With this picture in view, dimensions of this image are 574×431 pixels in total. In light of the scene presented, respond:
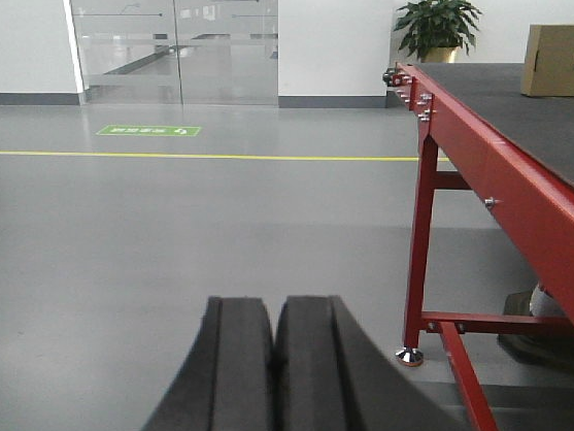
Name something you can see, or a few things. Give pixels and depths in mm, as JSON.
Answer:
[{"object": "plant", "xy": [437, 22], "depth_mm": 3926}, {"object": "package", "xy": [564, 60], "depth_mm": 1143}, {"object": "red-framed table", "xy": [479, 162], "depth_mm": 884}]

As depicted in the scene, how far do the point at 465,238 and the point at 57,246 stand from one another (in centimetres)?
166.3

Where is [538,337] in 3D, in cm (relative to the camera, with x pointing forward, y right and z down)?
(155.0, 73.2, 35.5)

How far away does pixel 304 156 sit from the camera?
3.12 m

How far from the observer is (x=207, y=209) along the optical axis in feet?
7.87

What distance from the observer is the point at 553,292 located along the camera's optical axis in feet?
1.93

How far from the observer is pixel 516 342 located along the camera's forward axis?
61.10 inches

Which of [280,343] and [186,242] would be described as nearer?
[280,343]

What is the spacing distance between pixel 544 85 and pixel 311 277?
0.99 metres

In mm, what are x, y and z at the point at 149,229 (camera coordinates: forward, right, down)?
(2208, -592, 61)

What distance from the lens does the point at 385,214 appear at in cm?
234.1

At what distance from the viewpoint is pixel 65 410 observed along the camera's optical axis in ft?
4.22

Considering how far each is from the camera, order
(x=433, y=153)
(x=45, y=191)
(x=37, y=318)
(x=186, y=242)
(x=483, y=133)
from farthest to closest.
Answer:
(x=45, y=191), (x=186, y=242), (x=37, y=318), (x=433, y=153), (x=483, y=133)

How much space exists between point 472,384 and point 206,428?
4.257 feet

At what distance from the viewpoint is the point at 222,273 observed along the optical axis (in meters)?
1.87

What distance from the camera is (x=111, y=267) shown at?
191.7cm

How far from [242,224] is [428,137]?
111.7 cm

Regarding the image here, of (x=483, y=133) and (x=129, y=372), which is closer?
(x=483, y=133)
